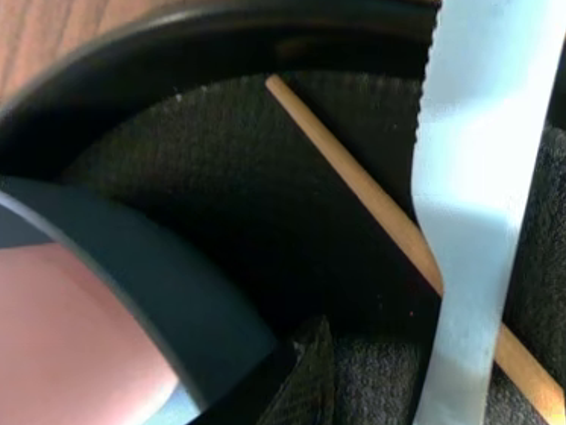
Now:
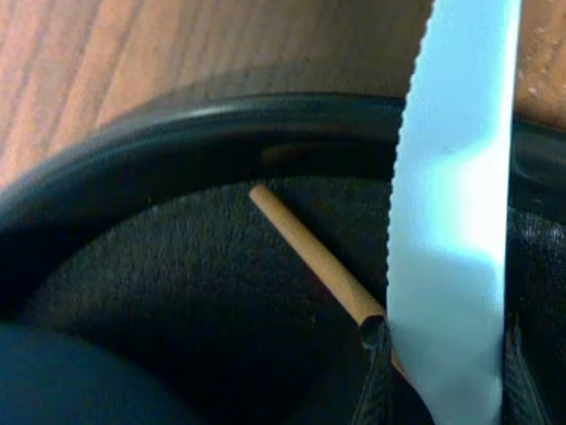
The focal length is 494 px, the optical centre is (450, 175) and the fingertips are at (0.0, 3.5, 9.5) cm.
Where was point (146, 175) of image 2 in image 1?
[169, 63]
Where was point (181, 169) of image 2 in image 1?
[201, 57]
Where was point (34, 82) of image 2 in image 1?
out of view
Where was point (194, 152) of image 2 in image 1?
[214, 41]
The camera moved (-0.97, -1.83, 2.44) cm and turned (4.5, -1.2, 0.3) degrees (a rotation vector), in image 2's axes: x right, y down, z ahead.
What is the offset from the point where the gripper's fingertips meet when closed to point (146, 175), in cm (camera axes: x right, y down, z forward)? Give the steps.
In image 1: (169, 63)
Lens distortion: small
With the camera's turn undone = (169, 63) rotated by (-4.5, 1.2, -0.3) degrees = (186, 106)
Shift in y = 106 - 175 = -69 px
Pixels from centre = 106 - 175 = -69 px
Depth = (focal length * move down - pixels from centre * move ahead) / shift = (494 * (-1.83) - (-69) * 2.44) / (-69) = (-904.02 - (-168.36)) / (-69) = -735.66 / (-69) = 10.7 cm
Right of the camera = (x - centre x) * depth / focal length = (146 - 450) * 10.7 / 494 = -6.6 cm
Down from the camera = (y - centre y) * depth / focal length = (175 - 175) * 10.7 / 494 = 0.0 cm
Offset = (right, down, depth) - fingertips = (-6.6, 0.0, 10.7) - (0.0, 3.5, 9.5) = (-6.6, -3.5, 1.2) cm
Between the fingers? no
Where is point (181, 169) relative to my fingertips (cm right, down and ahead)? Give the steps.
In image 1: (201, 57)
Lens distortion: small
With the camera's turn undone = (201, 57) rotated by (-4.5, 1.2, -0.3) degrees = (217, 100)
Shift in y = 100 - 169 = -69 px
Pixels from centre = 100 - 175 = -75 px
Depth = (focal length * move down - pixels from centre * move ahead) / shift = (494 * (-1.83) - (-75) * 2.44) / (-69) = (-904.02 - (-183)) / (-69) = -721.02 / (-69) = 10.4 cm
Right of the camera = (x - centre x) * depth / focal length = (181 - 450) * 10.4 / 494 = -5.7 cm
Down from the camera = (y - centre y) * depth / focal length = (169 - 175) * 10.4 / 494 = -0.1 cm
Offset = (right, down, depth) - fingertips = (-5.7, -0.1, 10.4) - (0.0, 3.5, 9.5) = (-5.7, -3.6, 0.9) cm
Between the fingers? no
